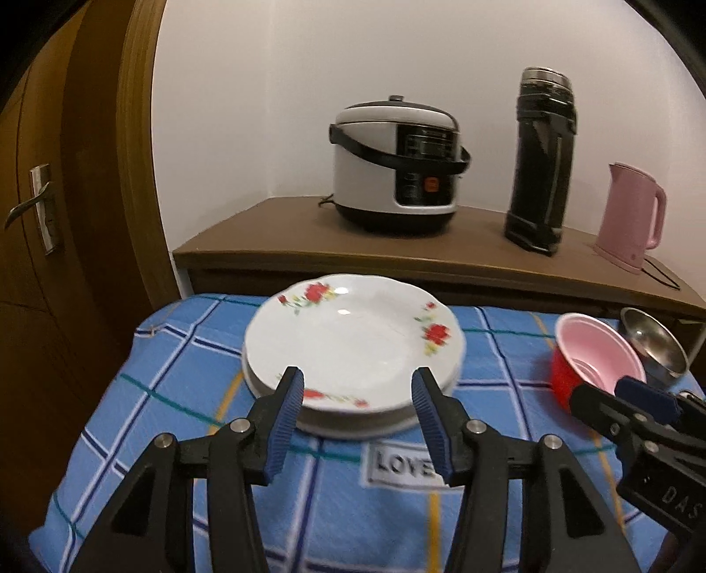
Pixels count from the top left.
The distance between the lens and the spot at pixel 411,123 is two hundred ninety-six millimetres.
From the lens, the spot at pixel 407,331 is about two hundred fifty millimetres away.
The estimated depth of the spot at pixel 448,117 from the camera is three hundred five millimetres.
